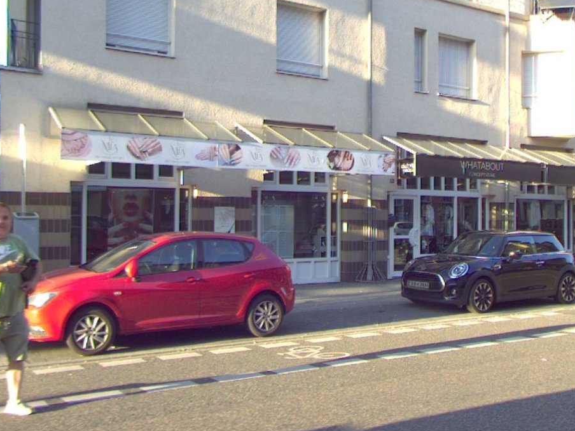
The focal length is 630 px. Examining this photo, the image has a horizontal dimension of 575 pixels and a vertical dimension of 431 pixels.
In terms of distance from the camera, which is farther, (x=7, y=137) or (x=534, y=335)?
(x=7, y=137)

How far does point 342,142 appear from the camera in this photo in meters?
15.6

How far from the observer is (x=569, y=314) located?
34.2 ft

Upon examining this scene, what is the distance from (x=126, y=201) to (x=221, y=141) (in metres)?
2.61

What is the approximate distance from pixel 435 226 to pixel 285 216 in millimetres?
5378

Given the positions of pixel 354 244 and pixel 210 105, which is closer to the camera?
pixel 210 105

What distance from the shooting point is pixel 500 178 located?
18.6m

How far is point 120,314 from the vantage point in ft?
25.7

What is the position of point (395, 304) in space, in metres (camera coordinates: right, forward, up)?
(1.98, 11.64, -1.57)

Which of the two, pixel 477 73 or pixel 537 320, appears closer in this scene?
pixel 537 320

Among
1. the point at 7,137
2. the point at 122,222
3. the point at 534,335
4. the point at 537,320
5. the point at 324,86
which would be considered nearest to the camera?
the point at 534,335

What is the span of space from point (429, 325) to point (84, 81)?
25.9ft

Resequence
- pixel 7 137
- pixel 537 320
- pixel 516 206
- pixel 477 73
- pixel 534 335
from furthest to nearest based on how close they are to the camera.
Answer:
pixel 516 206, pixel 477 73, pixel 7 137, pixel 537 320, pixel 534 335

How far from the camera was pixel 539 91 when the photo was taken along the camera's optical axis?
19264 millimetres

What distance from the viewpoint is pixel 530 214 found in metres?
19.9

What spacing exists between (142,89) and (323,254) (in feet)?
19.2

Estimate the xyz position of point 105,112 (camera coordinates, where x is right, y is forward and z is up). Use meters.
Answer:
(-3.69, 12.53, 1.99)

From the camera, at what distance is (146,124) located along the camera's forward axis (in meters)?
13.0

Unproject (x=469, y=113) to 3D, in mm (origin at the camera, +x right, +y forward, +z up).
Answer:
(5133, 17875, 2791)

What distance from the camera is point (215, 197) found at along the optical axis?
13.7 meters

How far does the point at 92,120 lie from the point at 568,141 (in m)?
15.1

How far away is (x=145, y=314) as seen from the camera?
8.01 meters

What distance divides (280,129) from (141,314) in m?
7.57
